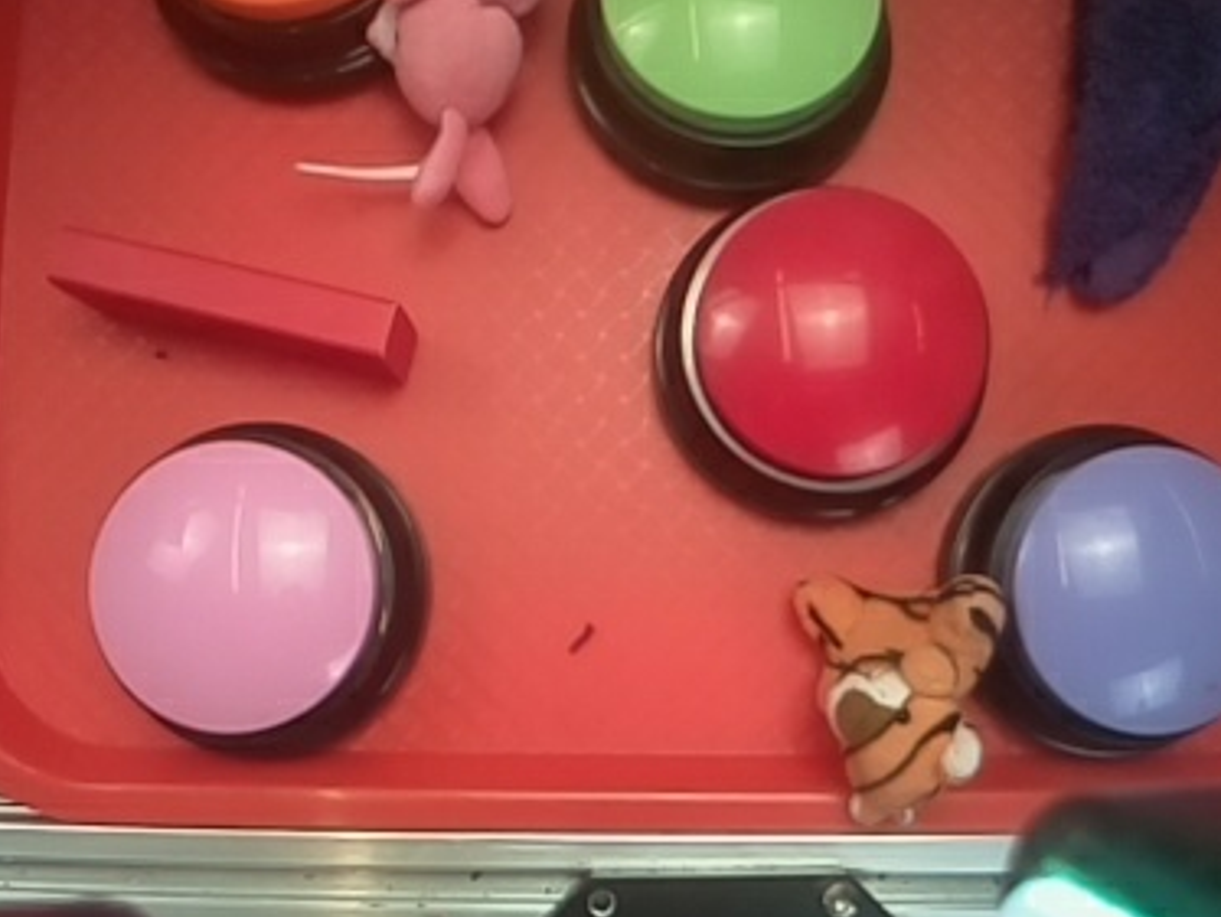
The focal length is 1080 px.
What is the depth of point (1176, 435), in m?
0.298
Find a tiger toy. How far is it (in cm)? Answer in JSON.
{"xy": [899, 690], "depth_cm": 26.6}
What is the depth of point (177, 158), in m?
0.293
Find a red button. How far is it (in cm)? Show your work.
Pixel: (827, 341)
Edges: (680, 339), (987, 339)
Apparent span = 987 - 680 = 307 px
True span: about 7.9 cm
Distance from the camera = focal length * true span / apparent span = 1080 * 7.9 / 307 = 27.8 cm
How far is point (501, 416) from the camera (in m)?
0.292
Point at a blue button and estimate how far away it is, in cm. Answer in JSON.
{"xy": [1134, 585], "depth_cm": 26.7}
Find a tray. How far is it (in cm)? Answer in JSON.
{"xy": [605, 716], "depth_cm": 29.0}
